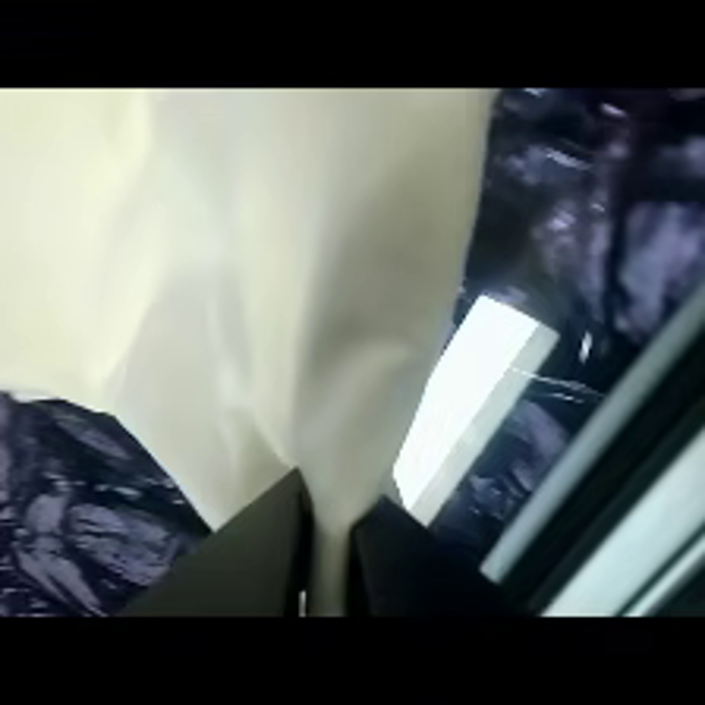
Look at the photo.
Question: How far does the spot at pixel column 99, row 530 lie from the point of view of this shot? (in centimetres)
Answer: Somewhere near 47.5 centimetres.

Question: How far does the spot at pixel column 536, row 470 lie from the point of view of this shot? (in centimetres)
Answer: Somewhere near 35.5 centimetres.

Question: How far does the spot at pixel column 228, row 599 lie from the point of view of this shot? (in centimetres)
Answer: Somewhere near 10.0 centimetres.

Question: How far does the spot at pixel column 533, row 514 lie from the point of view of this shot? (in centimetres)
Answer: Somewhere near 36.6 centimetres.

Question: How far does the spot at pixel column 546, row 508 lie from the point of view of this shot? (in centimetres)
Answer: Somewhere near 36.2 centimetres.

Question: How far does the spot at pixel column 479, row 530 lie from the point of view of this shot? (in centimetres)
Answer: Somewhere near 38.0 centimetres.

